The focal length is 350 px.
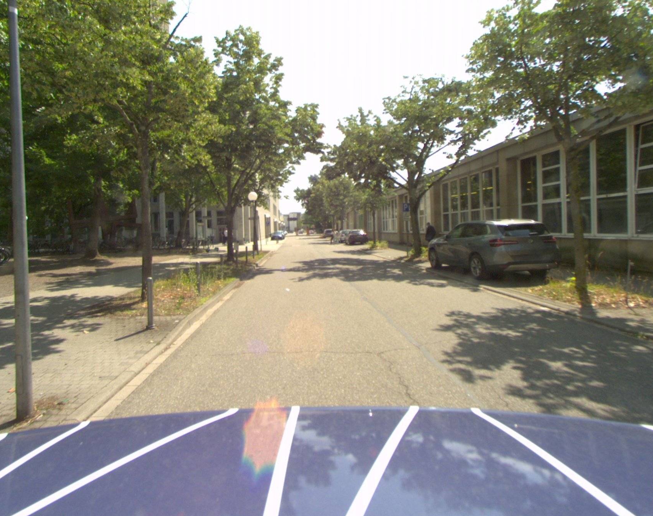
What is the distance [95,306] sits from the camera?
7.46 m

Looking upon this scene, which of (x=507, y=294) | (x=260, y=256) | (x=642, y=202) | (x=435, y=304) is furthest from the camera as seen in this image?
(x=260, y=256)

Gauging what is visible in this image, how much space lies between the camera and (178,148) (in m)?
8.37

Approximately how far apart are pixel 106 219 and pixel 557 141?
26.8 m

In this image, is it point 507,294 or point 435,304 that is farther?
point 507,294

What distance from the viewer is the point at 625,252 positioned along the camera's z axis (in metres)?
10.3

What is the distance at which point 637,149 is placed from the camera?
9.96 m

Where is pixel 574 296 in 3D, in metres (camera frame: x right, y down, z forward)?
(4.88, 0.73, 7.56)

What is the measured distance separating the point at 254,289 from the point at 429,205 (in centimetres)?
1793

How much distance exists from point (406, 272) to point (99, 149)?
10.6 m

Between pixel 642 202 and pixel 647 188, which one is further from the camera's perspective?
pixel 642 202

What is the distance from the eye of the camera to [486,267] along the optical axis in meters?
9.67

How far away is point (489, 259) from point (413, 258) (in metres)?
7.12

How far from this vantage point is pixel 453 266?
11.7m

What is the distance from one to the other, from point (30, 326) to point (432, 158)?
14.3 m

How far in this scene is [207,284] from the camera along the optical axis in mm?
9663

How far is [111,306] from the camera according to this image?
24.3ft

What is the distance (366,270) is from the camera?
14232 millimetres

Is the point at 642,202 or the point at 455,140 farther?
the point at 455,140

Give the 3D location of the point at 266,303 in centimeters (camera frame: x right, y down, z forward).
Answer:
(-145, 105, 827)

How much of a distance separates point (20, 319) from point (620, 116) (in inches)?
403

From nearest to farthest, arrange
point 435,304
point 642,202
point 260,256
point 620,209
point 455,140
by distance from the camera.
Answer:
point 435,304 → point 642,202 → point 620,209 → point 455,140 → point 260,256

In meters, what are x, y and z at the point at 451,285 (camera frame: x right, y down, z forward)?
(3.50, 0.76, 10.49)
